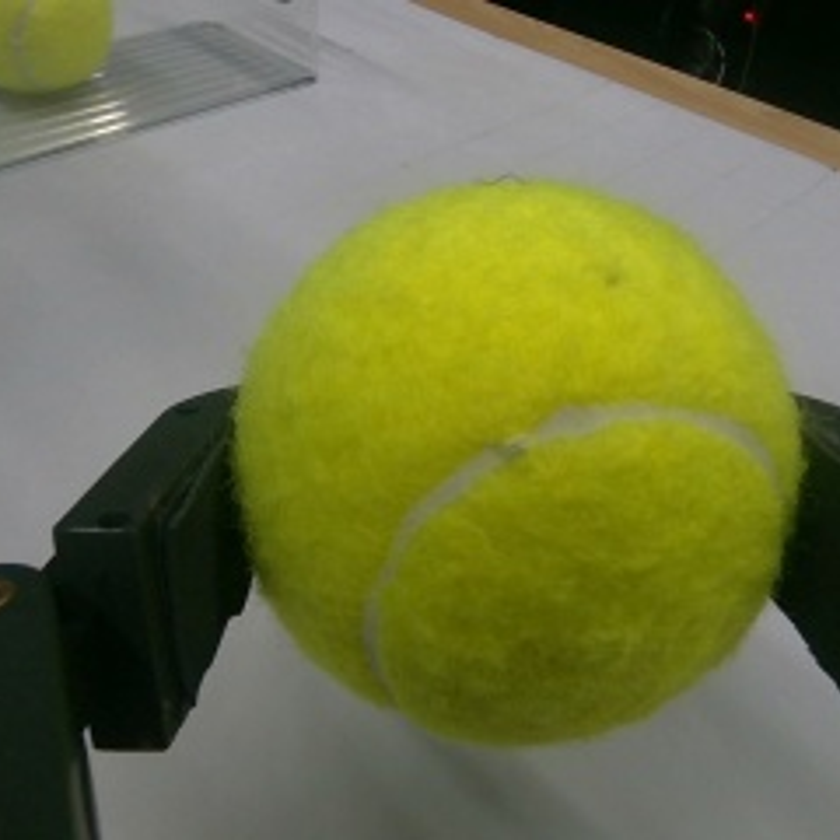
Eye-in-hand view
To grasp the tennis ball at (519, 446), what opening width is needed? 56 mm.
